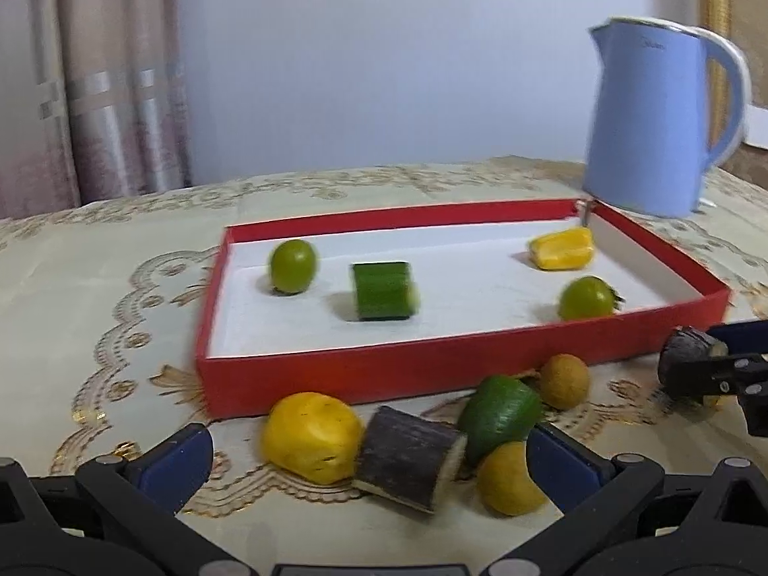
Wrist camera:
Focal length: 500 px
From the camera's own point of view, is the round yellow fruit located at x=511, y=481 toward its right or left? right
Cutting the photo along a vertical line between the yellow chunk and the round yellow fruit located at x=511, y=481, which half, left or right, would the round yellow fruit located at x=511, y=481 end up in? right
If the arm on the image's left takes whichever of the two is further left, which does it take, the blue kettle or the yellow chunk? the yellow chunk
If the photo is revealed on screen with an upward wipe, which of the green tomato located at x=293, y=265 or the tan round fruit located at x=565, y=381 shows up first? the tan round fruit
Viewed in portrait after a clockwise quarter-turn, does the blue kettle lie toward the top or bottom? bottom
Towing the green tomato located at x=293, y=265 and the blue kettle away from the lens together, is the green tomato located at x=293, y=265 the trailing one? yes
